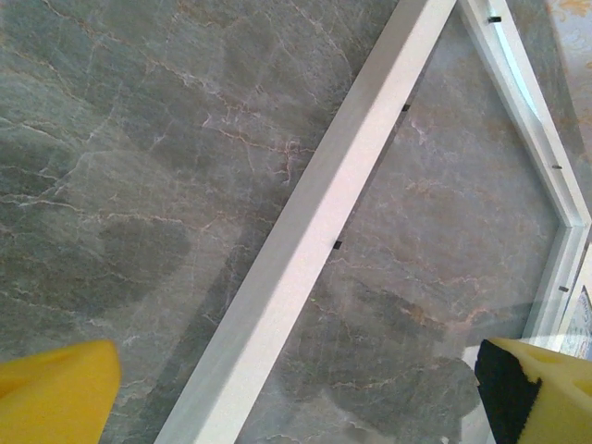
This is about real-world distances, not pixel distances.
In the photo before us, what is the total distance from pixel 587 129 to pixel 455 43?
279mm

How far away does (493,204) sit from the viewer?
30.8 cm

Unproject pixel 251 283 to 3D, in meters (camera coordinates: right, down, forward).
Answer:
(-0.018, 0.028, 0.167)

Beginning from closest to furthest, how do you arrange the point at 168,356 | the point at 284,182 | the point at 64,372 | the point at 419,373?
the point at 64,372, the point at 168,356, the point at 284,182, the point at 419,373

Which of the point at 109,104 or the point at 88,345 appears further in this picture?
the point at 109,104

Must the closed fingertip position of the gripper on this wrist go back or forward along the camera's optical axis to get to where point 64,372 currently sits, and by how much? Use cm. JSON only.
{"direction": "back", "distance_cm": 1.8}

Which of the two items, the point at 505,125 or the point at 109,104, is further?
the point at 505,125

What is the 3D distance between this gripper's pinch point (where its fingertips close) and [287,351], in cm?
10.2

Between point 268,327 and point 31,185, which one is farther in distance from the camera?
point 268,327

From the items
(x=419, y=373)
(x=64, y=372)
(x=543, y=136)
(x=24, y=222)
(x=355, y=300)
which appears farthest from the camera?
(x=543, y=136)

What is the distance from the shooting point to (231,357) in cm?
15.0

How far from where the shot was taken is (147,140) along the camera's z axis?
0.456 feet

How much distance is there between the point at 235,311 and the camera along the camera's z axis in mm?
163

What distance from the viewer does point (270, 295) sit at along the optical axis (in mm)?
155

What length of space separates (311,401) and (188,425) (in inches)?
3.21

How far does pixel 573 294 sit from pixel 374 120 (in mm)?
437

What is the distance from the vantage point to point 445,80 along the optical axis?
0.250m

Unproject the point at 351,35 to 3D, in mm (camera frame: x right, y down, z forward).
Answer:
(33, -101, 195)

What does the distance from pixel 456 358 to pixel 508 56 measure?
23.3 cm

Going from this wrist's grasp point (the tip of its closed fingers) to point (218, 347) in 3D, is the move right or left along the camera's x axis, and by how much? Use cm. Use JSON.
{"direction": "left", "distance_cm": 3.3}

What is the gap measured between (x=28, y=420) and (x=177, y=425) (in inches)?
3.80

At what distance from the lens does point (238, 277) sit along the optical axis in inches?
6.64

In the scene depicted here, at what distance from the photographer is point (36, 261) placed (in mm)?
122

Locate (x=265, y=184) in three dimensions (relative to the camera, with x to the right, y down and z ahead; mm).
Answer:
(-12, -18, 173)

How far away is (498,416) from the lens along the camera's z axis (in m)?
0.084

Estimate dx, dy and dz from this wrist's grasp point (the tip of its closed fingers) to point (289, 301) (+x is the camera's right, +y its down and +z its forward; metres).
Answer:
(-0.002, 0.000, 0.067)

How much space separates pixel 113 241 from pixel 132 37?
0.076 m
